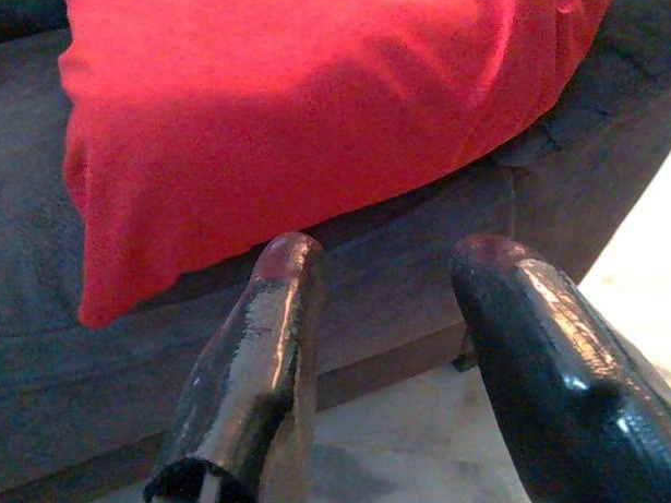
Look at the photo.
Is the red pillow at [314, 109] less than 49 centimeters from the camera?
Yep.
Is the point at [584, 40] less than 20 centimeters from the camera?
Nope.
Is the point at [456, 182] less than 80 centimeters from the camera?
Yep.
Is the point at [159, 33] less than 18 centimeters from the camera?
Nope.
Is the point at [296, 184] less than 44 centimeters from the camera?
Yep.
Is the point at [266, 300] less than 5 centimeters from the camera?
Nope.
